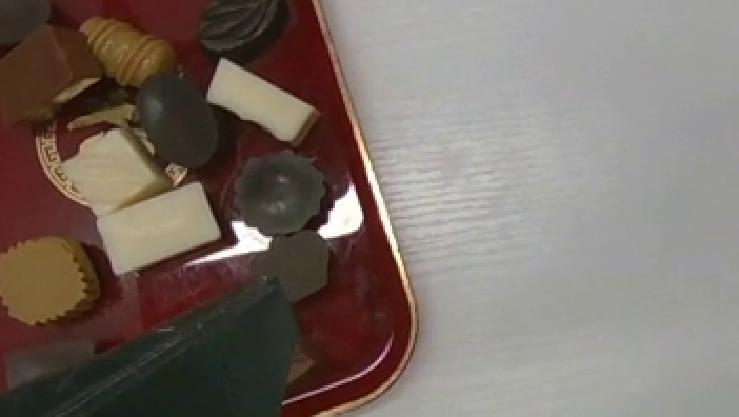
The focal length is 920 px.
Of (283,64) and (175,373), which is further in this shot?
(283,64)

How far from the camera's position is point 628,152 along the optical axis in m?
0.34

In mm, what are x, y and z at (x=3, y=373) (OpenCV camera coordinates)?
(-120, 56, 346)

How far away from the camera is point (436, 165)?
0.35 m

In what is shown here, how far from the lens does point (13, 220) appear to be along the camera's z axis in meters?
0.35

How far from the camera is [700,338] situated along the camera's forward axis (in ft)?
1.10

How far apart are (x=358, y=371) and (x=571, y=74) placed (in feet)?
0.45

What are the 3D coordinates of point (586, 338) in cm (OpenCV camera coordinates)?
(8.2, 4.9, 33.8)

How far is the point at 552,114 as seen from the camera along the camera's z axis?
34.9cm

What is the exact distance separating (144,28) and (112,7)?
0.044 feet

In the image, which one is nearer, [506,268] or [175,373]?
[175,373]

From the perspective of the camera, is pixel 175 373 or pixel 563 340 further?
pixel 563 340

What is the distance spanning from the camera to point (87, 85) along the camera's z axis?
343 millimetres

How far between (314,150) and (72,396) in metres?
0.25

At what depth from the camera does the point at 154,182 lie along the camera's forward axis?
0.34 meters

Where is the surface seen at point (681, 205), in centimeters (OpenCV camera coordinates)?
(12.1, -0.1, 34.1)

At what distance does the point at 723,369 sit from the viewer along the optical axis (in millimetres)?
332

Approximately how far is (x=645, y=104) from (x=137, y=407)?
11.03 inches

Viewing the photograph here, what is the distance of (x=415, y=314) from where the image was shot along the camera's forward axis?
32.6cm

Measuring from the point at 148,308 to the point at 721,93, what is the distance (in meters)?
0.23

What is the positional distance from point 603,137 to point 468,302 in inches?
3.23
